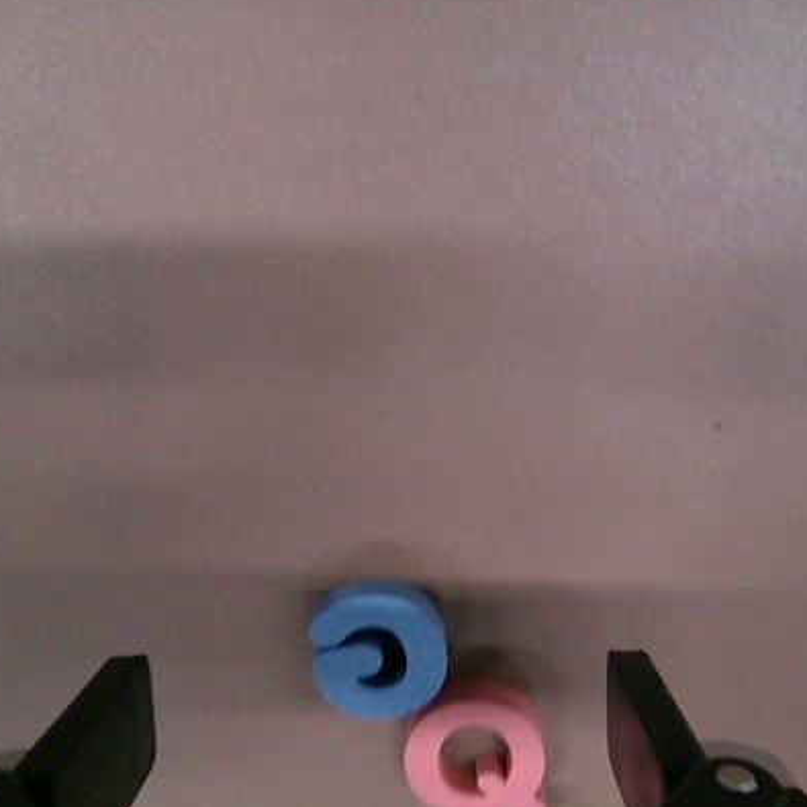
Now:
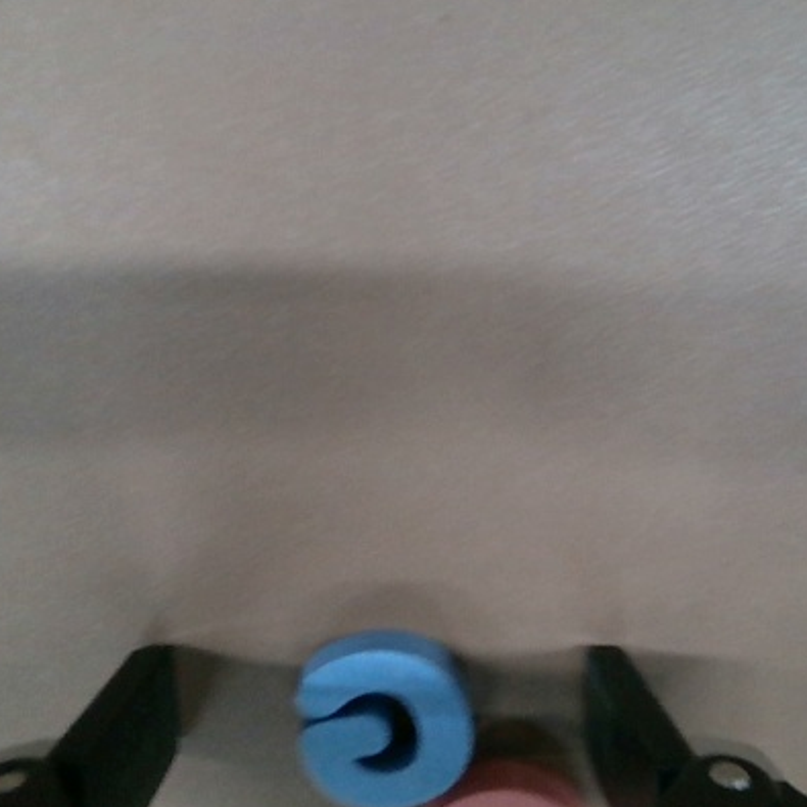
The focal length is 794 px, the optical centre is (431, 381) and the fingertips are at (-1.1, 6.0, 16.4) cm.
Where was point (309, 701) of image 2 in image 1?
[318, 634]
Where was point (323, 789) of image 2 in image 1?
[331, 702]
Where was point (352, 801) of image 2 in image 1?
[354, 711]
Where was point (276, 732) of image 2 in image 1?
[282, 637]
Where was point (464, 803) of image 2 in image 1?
[443, 710]
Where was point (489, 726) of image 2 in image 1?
[462, 649]
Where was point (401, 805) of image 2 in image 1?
[394, 714]
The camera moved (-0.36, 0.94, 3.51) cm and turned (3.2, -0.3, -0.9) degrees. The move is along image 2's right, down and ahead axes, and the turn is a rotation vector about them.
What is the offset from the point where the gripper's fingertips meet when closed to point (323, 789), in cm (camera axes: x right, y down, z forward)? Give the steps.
Match in image 1: (331, 702)
Lens distortion: small, but there's too little parallax to triangulate reliably
Estimated depth ~ 14.4 cm
Right of the camera = (x - centre x) * depth / focal length = (323 - 431) * 14.4 / 794 = -2.0 cm
Down from the camera = (y - centre y) * depth / focal length = (789 - 381) * 14.4 / 794 = 7.4 cm
From the fingertips = (right, down, depth) - fingertips = (-2.0, 7.4, 14.4) - (-1.1, 6.0, 16.4) = (-0.9, 1.4, -2.0) cm
If I closed now, would that point be between the fingertips? maybe
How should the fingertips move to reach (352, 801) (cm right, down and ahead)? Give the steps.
Match in image 1: (354, 711)
Lens distortion: small, but there's too little parallax to triangulate reliably
Estimated depth ~ 14.4 cm
Right of the camera = (x - centre x) * depth / focal length = (352 - 431) * 14.4 / 794 = -1.4 cm
Down from the camera = (y - centre y) * depth / focal length = (801 - 381) * 14.4 / 794 = 7.6 cm
From the fingertips = (right, down, depth) - fingertips = (-1.4, 7.6, 14.4) - (-1.1, 6.0, 16.4) = (-0.3, 1.6, -2.0) cm
If I closed now, would that point be between the fingertips? maybe
